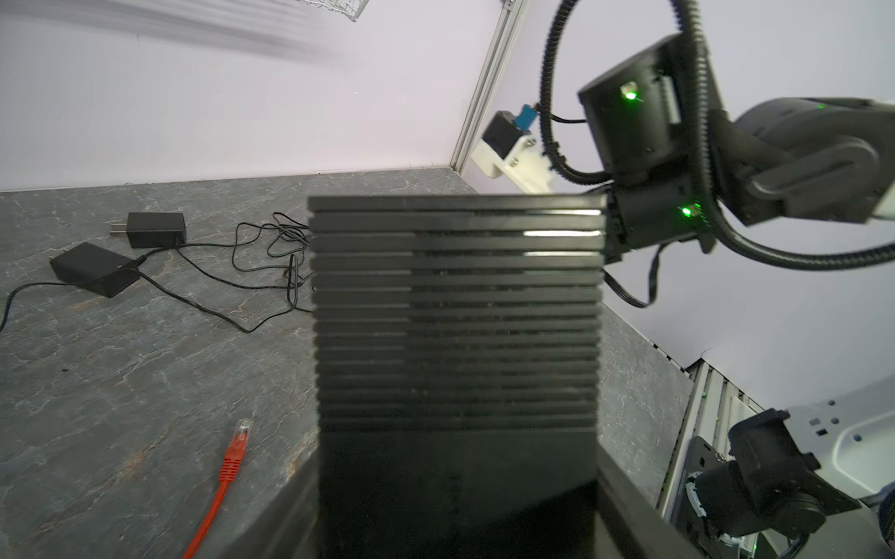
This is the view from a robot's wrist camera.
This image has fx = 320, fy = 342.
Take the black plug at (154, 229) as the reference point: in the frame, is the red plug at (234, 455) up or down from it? Down.
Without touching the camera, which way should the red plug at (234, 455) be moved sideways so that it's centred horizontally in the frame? Right.
